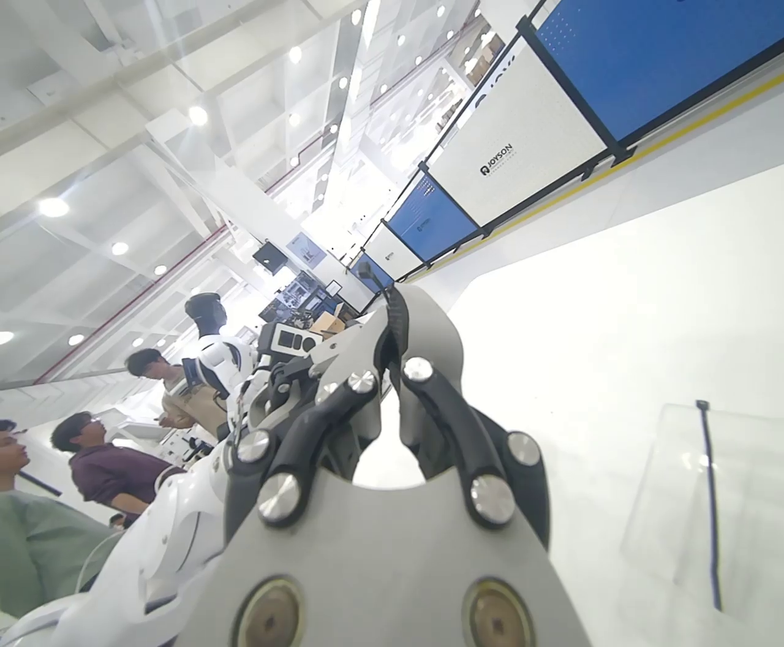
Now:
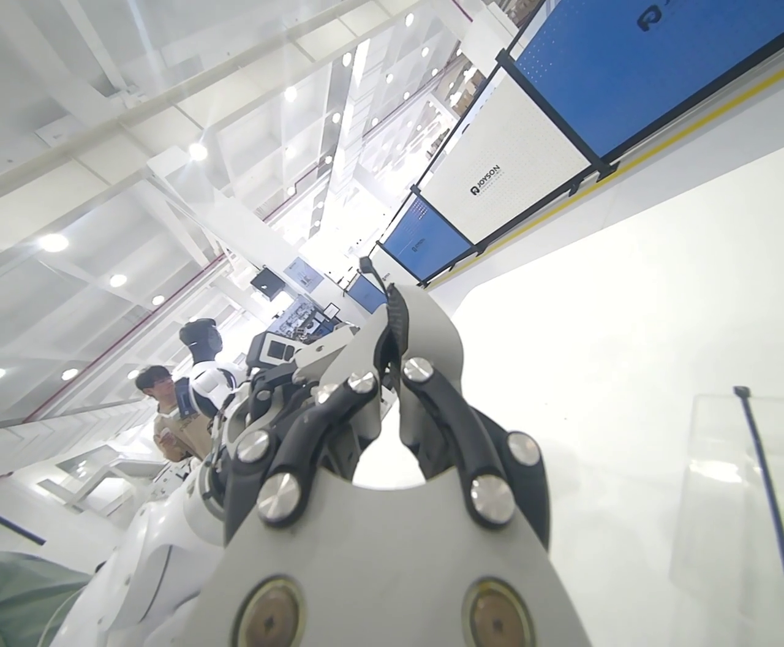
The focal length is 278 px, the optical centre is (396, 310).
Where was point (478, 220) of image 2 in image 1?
[486, 202]
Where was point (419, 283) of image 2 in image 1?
[422, 264]
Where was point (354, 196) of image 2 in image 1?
[360, 169]
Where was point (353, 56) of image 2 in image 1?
[363, 14]
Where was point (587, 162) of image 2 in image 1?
[603, 144]
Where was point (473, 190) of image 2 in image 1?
[483, 169]
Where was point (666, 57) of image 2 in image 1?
[695, 36]
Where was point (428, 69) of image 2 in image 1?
[443, 31]
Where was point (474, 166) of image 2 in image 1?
[486, 143]
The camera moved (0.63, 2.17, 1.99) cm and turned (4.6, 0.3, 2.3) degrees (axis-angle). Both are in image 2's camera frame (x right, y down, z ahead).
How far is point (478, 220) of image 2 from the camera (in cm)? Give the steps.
In image 1: (486, 202)
Lens distortion: small
Corrected for the turn = (486, 202) rotated by (-4.6, -0.3, -2.3) degrees = (478, 224)
Disparity in y = 224 - 220 = 4 px, too small to triangulate
Depth: about 286.9 cm
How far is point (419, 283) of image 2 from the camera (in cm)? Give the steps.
In image 1: (422, 264)
Lens distortion: small
Corrected for the turn = (422, 264) rotated by (-4.6, -0.3, -2.3) degrees = (419, 286)
Disparity in y = 286 - 283 = 3 px, too small to triangulate
Depth: about 415.2 cm
